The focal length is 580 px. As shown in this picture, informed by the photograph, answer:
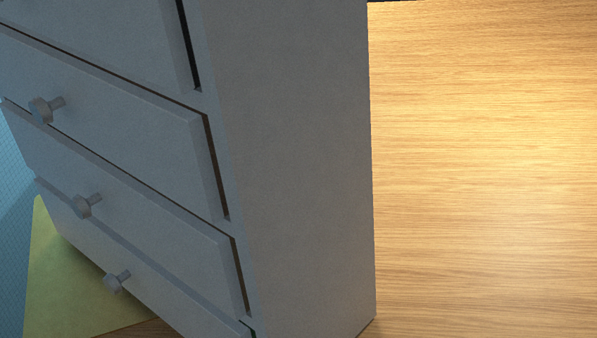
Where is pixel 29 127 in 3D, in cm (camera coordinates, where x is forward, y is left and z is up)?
(67.5, 31.0, 4.8)

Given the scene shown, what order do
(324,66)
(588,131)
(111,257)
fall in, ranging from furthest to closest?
(588,131)
(111,257)
(324,66)

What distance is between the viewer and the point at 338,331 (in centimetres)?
63.0

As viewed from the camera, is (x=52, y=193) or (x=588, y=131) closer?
(x=52, y=193)

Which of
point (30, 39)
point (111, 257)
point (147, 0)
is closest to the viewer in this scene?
point (147, 0)

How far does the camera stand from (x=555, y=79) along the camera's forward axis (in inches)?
43.09

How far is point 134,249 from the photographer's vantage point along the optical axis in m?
0.652

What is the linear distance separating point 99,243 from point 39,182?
0.138m

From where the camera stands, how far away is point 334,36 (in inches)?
17.76

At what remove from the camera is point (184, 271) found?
0.557 metres

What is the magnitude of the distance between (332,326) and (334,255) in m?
0.094

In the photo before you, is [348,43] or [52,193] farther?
[52,193]

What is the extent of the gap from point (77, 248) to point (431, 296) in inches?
18.80

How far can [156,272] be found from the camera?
62.0cm

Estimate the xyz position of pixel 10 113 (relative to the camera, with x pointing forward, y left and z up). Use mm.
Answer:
(701, 346, 67)

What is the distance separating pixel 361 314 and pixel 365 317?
1.4 centimetres

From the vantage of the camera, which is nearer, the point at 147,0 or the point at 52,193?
the point at 147,0

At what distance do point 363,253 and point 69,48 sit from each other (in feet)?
1.133

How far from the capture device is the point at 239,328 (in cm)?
54.9

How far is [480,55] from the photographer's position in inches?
47.34

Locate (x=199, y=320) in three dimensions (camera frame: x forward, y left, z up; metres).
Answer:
(0.600, 0.101, -0.156)

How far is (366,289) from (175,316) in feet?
0.701

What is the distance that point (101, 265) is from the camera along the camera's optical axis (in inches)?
30.06
